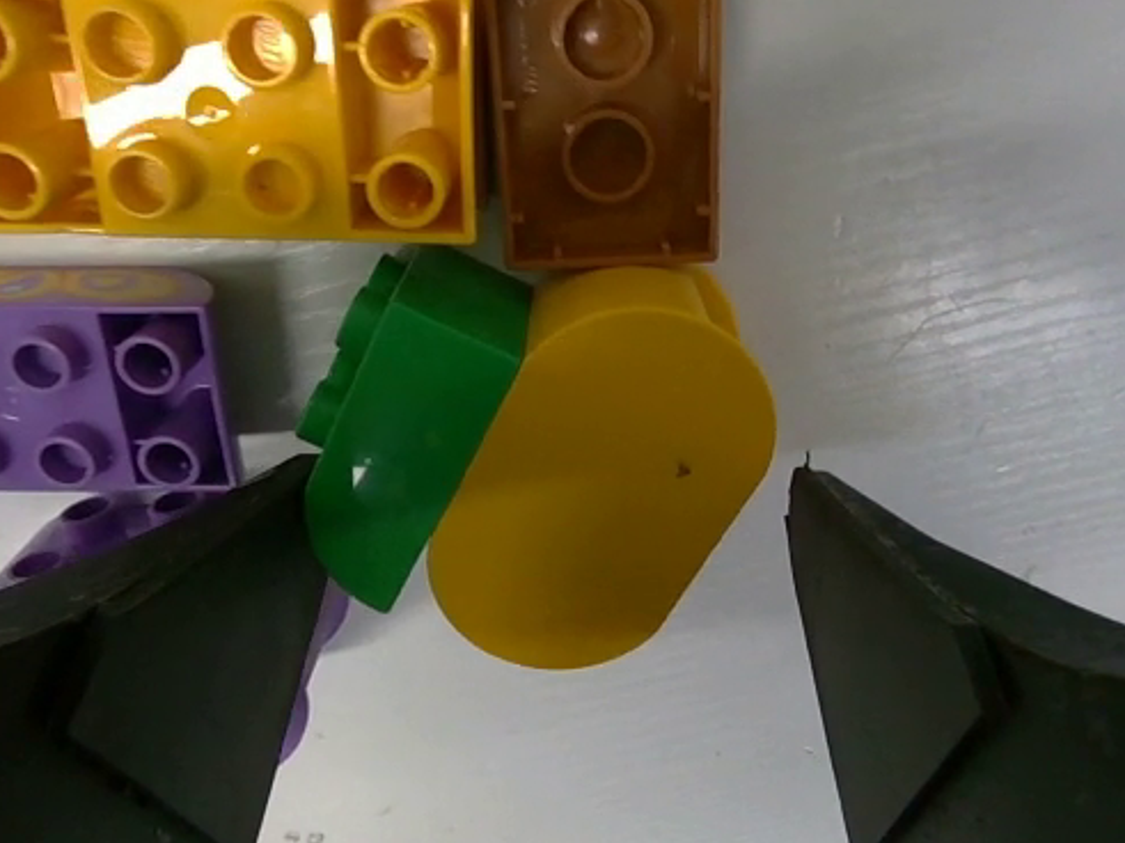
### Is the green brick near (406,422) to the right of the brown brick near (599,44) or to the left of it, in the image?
Left

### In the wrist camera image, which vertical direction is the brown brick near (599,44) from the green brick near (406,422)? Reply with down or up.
Up

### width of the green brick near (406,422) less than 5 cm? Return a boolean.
True

